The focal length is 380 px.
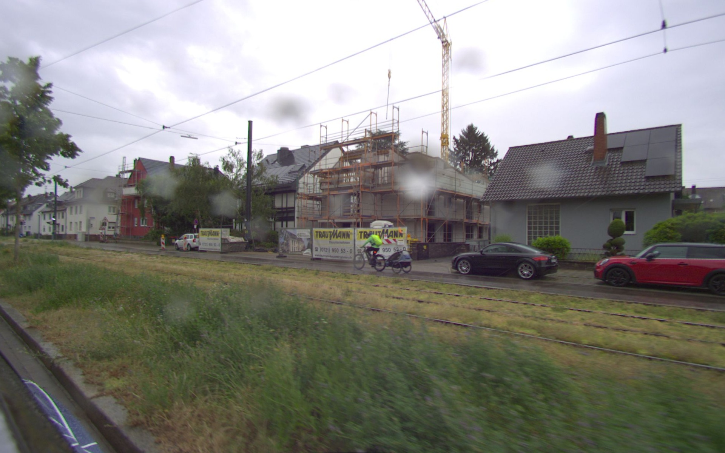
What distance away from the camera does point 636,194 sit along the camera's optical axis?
1929 centimetres

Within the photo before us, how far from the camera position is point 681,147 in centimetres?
1997

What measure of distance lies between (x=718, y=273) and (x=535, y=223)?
12134 mm

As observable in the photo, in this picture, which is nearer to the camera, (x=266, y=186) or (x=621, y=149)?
(x=621, y=149)

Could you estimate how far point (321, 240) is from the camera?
74.1 ft

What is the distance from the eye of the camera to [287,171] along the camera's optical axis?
4019 cm

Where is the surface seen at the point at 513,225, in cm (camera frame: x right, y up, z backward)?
(968, -5, -2332)

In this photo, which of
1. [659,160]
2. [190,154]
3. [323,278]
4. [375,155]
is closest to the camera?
[323,278]

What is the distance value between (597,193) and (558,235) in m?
3.09

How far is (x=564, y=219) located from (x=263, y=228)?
26890 mm

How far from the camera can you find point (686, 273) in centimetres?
1101

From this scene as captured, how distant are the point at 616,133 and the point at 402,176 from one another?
46.2 feet

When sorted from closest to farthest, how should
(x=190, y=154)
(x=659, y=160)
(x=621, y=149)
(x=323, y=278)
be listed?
(x=323, y=278), (x=659, y=160), (x=621, y=149), (x=190, y=154)

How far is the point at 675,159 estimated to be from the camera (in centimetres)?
1938

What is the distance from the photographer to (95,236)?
65.0m

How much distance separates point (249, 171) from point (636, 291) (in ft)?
94.2

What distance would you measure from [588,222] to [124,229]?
61595mm

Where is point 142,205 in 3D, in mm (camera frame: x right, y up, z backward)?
(-26093, 2394, -45965)

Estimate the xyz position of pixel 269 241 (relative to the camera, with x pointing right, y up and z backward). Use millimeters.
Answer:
(-7991, -1401, -34616)

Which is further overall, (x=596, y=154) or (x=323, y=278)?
(x=596, y=154)

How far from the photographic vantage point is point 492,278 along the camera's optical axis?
47.6 feet

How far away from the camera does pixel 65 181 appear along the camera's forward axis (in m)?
14.6

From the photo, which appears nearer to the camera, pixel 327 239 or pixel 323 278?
pixel 323 278
